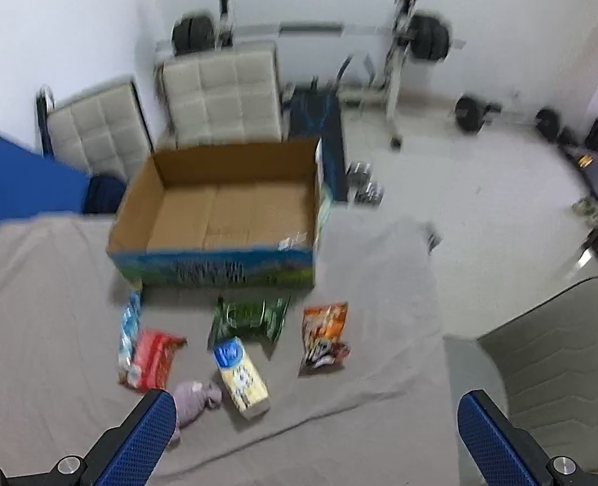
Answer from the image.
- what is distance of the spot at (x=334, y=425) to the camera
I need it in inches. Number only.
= 16.8
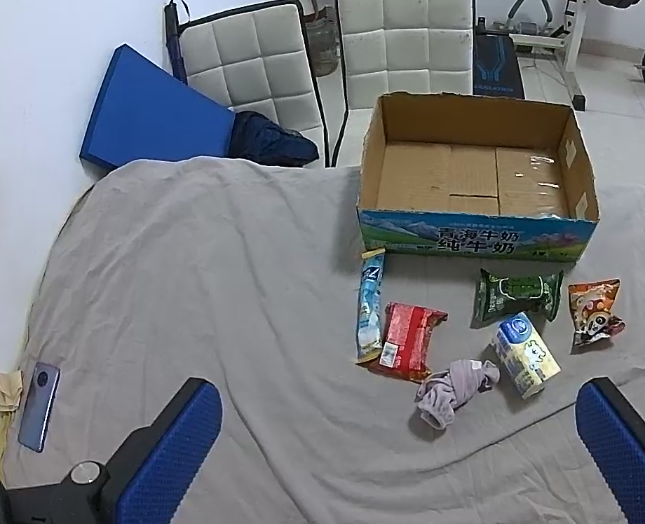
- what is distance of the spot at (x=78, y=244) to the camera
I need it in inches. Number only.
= 29.1
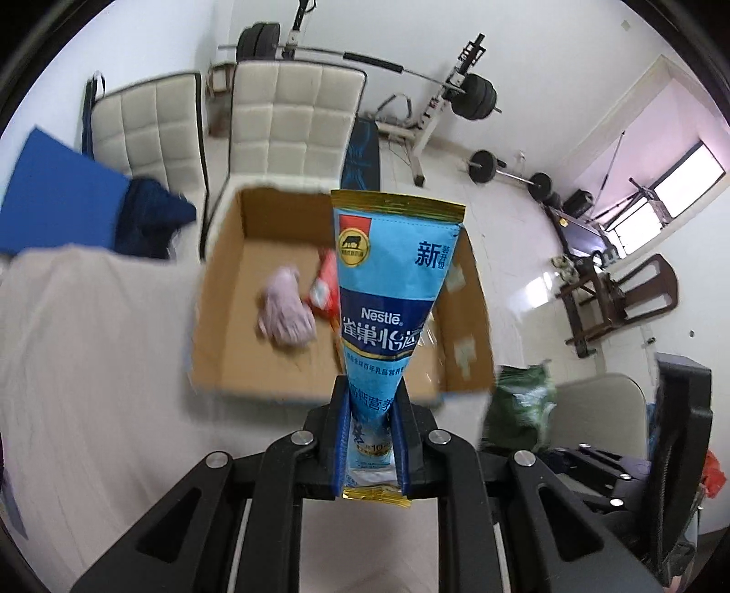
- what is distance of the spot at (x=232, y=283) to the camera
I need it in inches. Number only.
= 13.9
